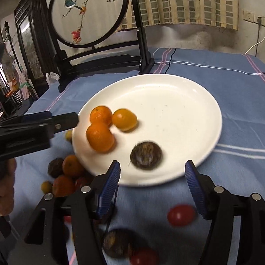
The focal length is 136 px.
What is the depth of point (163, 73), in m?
0.380
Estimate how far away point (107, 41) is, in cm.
95.2
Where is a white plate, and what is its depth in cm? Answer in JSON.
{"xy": [174, 111], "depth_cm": 24.9}
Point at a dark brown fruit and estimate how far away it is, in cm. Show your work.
Location: (146, 154)
Edges: (132, 150), (161, 160)
Size in the image = √((161 - 132)² + (160 - 150)²) = 31 px
Physical size ≈ 4.1 cm
Depth = focal length · physical size / size in the image = 136 · 4.1 / 31 = 18.0 cm
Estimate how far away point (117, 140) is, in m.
0.219
